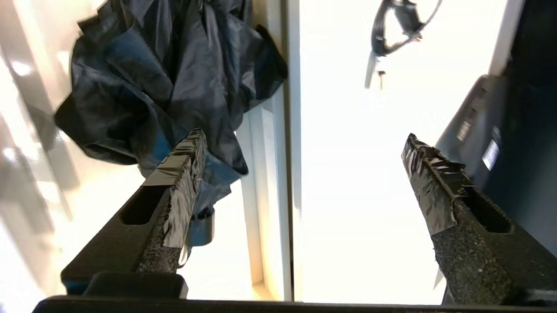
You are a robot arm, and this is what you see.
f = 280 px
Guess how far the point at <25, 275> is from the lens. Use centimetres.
~20.7 centimetres

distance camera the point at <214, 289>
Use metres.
~0.457 metres

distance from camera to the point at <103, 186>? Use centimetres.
~31.9 centimetres

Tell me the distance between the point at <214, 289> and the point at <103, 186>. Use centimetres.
~24.9 centimetres

